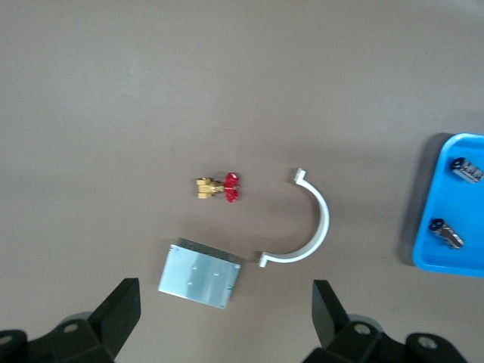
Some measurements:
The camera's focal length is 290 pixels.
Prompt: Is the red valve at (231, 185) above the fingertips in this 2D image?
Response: Yes.

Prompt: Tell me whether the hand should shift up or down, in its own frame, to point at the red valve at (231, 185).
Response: Up.

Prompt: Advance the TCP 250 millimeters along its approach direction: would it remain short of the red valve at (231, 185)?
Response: Yes.

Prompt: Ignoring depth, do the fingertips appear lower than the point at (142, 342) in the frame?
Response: No.

